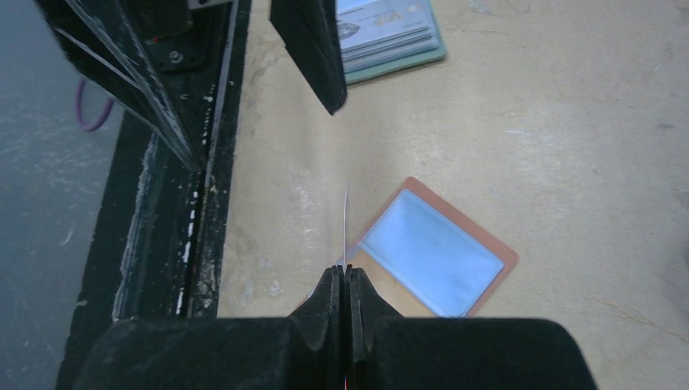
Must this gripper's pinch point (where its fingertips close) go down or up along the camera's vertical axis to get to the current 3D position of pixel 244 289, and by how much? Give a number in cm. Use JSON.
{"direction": "down", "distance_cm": 5.2}

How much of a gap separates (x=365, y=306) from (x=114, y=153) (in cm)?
39.4

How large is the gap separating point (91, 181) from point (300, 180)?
23.7 centimetres

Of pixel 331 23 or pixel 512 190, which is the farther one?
pixel 512 190

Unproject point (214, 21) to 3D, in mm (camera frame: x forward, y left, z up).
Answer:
(414, 162, 211)

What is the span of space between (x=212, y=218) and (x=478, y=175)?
245 millimetres

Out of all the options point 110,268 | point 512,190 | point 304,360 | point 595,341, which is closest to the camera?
point 304,360

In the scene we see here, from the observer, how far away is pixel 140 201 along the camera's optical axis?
0.353m

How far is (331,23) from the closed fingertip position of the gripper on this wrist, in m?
0.115

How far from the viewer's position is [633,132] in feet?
0.890

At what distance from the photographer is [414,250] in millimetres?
267

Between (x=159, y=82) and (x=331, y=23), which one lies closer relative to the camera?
(x=159, y=82)

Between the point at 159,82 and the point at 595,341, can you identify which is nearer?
the point at 159,82

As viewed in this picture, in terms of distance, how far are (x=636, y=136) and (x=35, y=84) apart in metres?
0.662

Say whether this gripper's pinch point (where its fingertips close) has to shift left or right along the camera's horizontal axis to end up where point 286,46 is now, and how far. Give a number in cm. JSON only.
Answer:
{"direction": "left", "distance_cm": 3.5}

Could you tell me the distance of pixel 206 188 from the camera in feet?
1.146

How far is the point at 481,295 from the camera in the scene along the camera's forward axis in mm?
256

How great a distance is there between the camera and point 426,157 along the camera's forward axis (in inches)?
11.98

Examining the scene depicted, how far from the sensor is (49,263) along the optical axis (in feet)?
1.160

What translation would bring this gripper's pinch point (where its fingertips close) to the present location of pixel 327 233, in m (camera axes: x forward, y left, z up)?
(0.156, 0.018, -0.003)

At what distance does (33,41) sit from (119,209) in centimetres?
32.9

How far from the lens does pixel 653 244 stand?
0.804 ft

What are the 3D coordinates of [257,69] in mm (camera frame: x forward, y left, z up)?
(381, 101, 141)

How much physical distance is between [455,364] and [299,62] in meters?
0.192

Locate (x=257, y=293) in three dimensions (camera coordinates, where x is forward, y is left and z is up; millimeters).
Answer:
(302, 80, -80)

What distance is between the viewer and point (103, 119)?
401 millimetres

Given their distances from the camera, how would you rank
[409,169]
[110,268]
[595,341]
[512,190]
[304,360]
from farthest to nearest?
1. [110,268]
2. [409,169]
3. [512,190]
4. [595,341]
5. [304,360]
